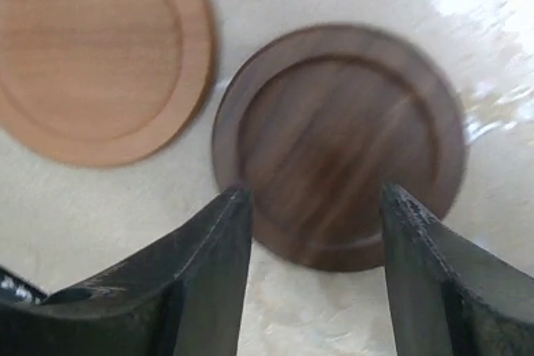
By how much, and which way, is the dark brown coaster @ (338, 111) off to the side of the gripper? Give it in inches. Just the number. Use signs: + is right.
0.3
What distance along the pointing axis separates the jaws from the dark brown coaster @ (338, 111)? Give it in inches. Just the number.
1.7
